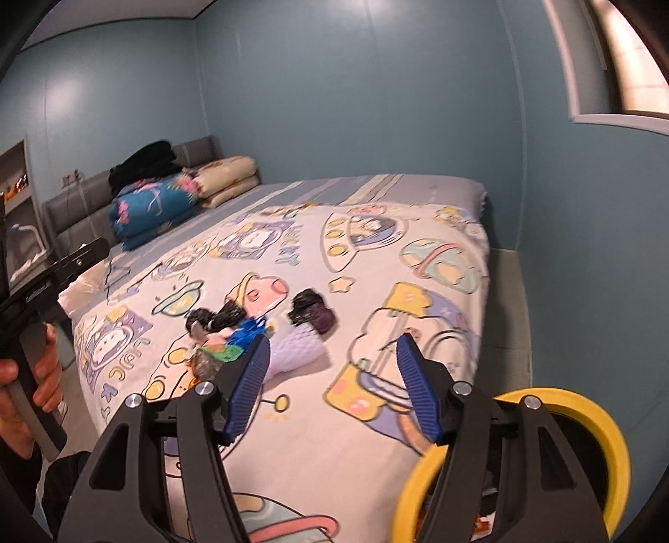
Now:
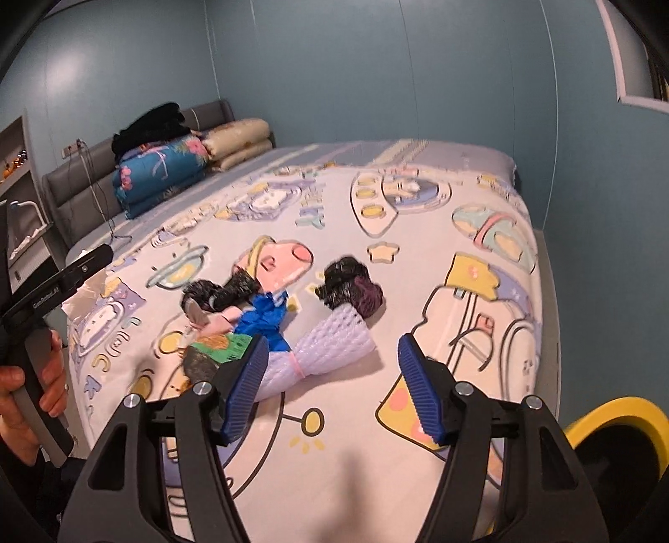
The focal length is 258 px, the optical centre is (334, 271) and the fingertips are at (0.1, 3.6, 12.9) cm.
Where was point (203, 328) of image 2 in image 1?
[204, 343]
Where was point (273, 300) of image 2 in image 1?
[256, 323]
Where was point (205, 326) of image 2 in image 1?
[205, 342]
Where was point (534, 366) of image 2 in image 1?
[466, 367]
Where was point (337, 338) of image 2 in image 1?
[299, 347]
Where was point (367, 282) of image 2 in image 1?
[323, 307]
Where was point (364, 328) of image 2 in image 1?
[318, 339]
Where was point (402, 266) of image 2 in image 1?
[354, 294]
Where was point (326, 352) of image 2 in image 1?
[291, 356]
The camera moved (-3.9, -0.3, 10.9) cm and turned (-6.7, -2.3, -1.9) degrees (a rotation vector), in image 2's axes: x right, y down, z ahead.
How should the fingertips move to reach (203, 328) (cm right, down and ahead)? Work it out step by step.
In image 1: (204, 343)
Lens distortion: too large to triangulate
Depth by eye ≈ 29.8 cm
Right of the camera ≈ -17.0 cm
Down from the camera ≈ 7.3 cm
Offset = (right, down, depth) - fingertips = (-17.0, 7.3, 29.8) - (0.1, 3.6, 12.9) = (-17.1, 3.7, 16.9) cm
Between the fingers? no
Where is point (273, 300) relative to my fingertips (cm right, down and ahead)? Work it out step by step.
In image 1: (256, 323)
Lens distortion: too large to triangulate
Depth by eye ≈ 31.1 cm
Right of the camera ≈ -7.5 cm
Down from the camera ≈ 3.6 cm
Offset = (right, down, depth) - fingertips = (-7.5, 3.6, 31.1) - (0.1, 3.6, 12.9) = (-7.6, 0.0, 18.2) cm
Between the fingers? no
